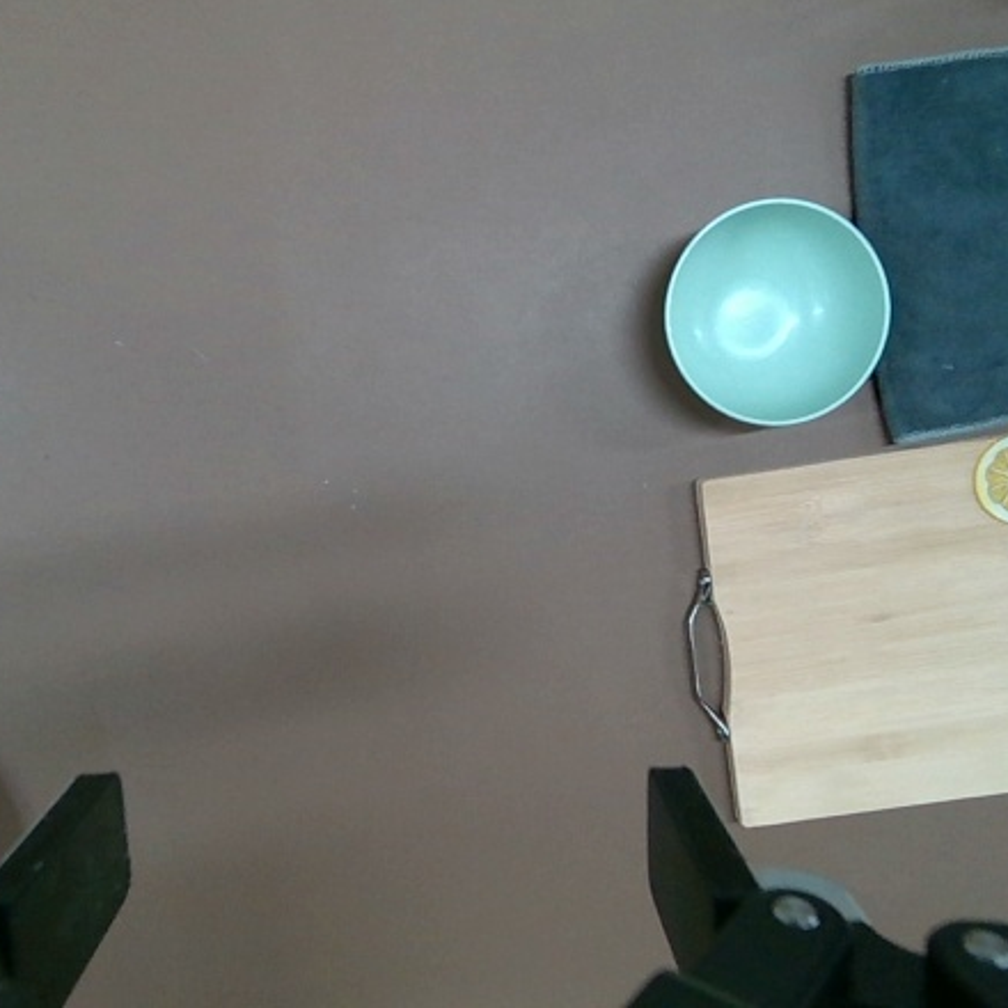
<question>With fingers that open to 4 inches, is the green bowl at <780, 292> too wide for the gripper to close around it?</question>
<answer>Yep.</answer>
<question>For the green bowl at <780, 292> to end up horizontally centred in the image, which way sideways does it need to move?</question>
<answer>Left.</answer>
